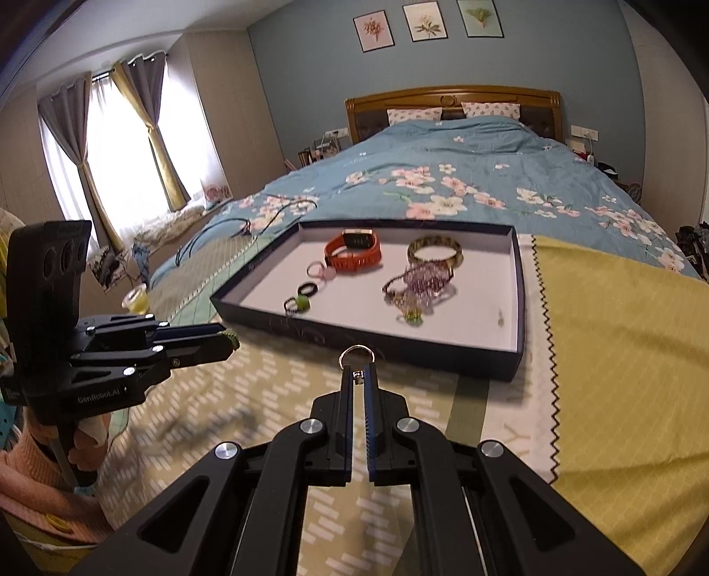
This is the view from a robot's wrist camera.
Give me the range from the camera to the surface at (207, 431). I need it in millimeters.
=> Roughly 178 mm.
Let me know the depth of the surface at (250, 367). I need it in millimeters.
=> Close to 225 mm.
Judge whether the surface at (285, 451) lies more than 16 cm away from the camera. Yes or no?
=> No.
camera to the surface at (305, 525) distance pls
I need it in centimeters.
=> Its depth is about 11.8 cm.
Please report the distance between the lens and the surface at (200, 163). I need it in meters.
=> It's roughly 2.107 m from the lens.
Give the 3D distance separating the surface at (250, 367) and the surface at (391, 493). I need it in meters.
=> Roughly 0.159 m.
